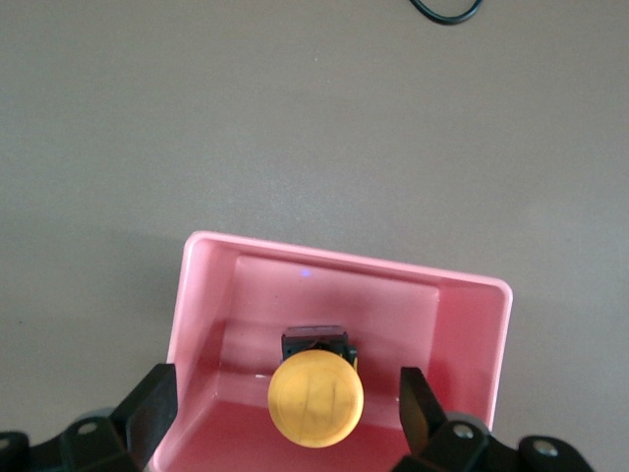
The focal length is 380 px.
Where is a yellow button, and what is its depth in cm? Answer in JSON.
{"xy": [315, 388], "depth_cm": 14.9}
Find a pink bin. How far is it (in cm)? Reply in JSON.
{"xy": [435, 320], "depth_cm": 23.3}
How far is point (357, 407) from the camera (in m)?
0.149
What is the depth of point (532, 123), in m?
0.240
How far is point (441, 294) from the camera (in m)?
0.232
